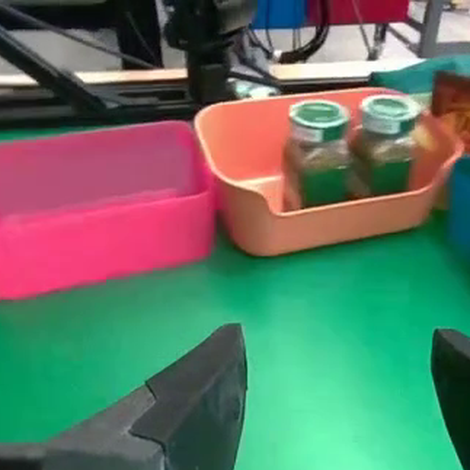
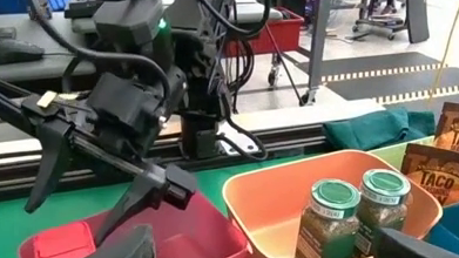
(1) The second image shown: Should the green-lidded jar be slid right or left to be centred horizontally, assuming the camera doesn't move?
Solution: Left
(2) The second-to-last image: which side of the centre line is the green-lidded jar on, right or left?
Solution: Right
